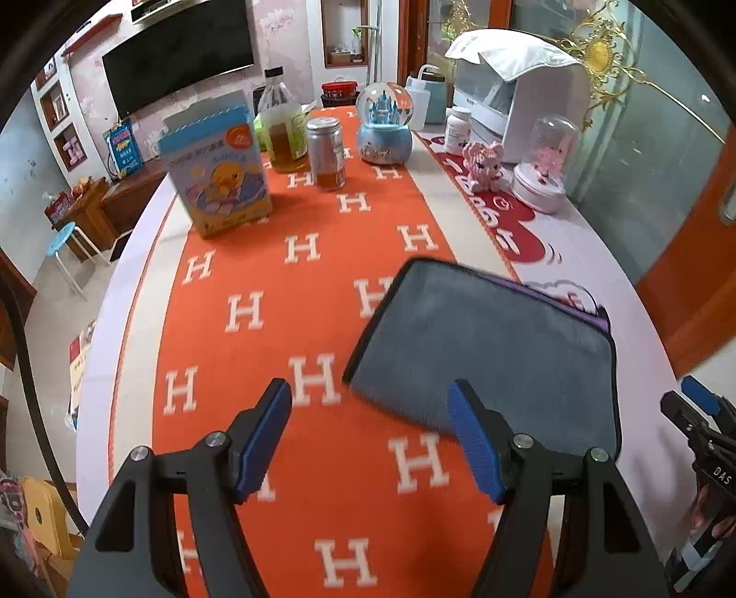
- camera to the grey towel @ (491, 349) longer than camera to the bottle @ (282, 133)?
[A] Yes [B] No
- B
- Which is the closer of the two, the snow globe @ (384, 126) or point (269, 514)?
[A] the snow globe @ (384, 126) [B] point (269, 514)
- B
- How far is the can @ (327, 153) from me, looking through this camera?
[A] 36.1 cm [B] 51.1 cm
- A
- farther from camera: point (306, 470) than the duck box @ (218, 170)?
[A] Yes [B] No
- B
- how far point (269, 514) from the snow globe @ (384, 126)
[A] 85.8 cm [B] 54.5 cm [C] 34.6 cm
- B
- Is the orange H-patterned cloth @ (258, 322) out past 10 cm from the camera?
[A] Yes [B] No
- A
